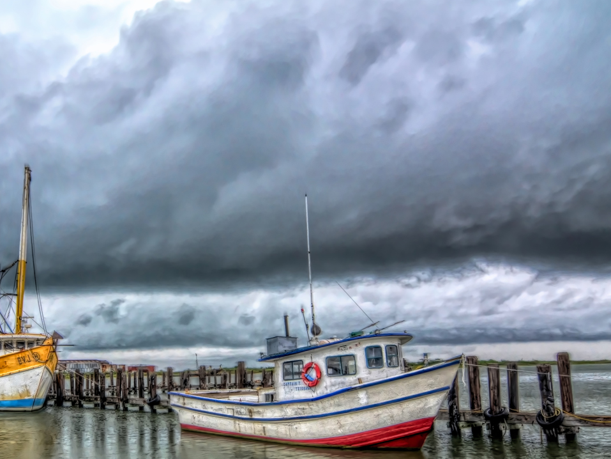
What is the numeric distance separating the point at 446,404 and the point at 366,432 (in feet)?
40.3

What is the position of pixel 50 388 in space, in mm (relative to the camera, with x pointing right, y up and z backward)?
(-19725, -12500, -38275)

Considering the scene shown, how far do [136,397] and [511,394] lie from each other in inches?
1122

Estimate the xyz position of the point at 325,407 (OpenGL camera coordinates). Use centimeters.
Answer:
(64, -659, -1979)

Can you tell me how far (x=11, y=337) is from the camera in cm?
3548

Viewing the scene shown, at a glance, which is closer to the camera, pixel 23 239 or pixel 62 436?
pixel 62 436

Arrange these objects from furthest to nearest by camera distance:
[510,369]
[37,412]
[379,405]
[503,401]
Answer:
[503,401] > [37,412] > [510,369] > [379,405]

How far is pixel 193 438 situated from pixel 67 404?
108 feet

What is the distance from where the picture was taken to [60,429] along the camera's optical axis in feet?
91.5

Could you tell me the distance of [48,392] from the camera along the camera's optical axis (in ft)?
123

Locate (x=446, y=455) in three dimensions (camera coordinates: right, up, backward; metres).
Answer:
(4.81, -8.10, -19.86)

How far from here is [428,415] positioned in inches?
749

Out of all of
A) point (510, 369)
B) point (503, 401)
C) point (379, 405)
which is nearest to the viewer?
point (379, 405)

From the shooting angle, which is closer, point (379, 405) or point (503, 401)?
point (379, 405)

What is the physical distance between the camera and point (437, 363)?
18922 millimetres

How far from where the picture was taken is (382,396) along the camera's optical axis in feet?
62.3

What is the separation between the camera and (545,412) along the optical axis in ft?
73.4

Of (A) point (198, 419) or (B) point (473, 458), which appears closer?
(B) point (473, 458)

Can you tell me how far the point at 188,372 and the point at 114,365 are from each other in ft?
85.0

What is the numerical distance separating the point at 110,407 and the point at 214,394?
23.2 m

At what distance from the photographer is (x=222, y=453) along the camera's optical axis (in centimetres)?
1991

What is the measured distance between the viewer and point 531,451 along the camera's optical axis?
829 inches

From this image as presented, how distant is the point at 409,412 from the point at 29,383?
28.8 m
